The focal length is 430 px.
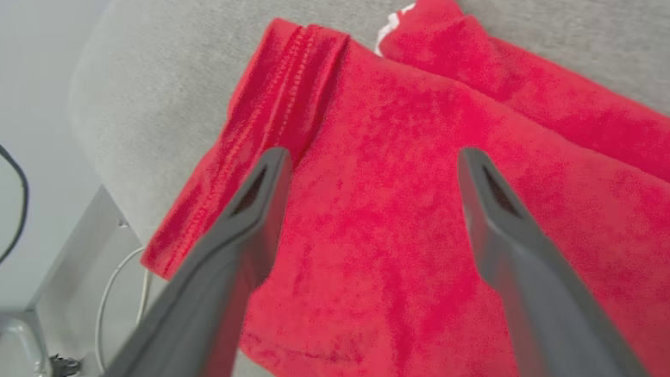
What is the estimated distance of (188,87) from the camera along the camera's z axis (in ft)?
1.088

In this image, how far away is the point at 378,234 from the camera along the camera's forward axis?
0.535 ft

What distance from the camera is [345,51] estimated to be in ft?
0.579

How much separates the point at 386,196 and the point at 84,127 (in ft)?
1.324

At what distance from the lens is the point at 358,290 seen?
16.3 centimetres

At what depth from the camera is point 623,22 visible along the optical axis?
5.84 inches

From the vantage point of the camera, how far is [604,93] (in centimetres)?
14.1

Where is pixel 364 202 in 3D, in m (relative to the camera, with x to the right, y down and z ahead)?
(0.012, 0.005, 0.169)

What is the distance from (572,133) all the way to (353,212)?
3.44 inches

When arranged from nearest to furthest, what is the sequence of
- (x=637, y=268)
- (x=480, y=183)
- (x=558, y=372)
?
(x=558, y=372)
(x=480, y=183)
(x=637, y=268)

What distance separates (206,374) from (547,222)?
0.365ft

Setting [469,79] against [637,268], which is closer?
[637,268]

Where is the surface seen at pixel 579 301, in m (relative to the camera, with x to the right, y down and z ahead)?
(0.038, 0.018, 0.065)

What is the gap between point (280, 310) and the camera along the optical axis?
0.181 metres

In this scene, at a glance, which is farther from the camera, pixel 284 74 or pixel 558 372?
pixel 284 74

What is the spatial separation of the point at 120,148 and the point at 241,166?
9.37 inches

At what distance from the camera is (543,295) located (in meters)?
0.068

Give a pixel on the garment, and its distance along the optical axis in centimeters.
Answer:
(422, 218), 15.6 centimeters
